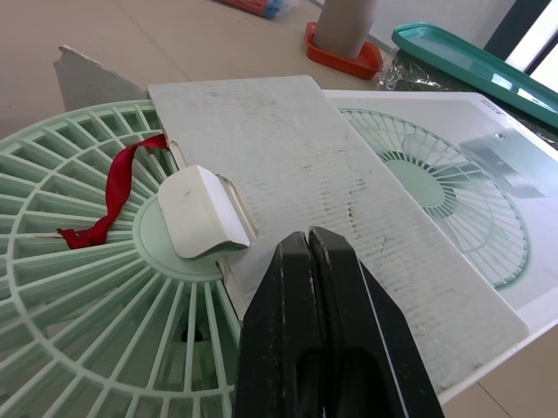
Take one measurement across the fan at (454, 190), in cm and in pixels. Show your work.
True span ≈ 10.5 cm
Edge pixels: (388, 115), (523, 268)
Span in pixels = √((523 - 388)² + (268 - 115)²) = 204 px
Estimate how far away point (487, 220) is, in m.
0.15
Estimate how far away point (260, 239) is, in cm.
10.8
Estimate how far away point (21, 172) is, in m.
0.11
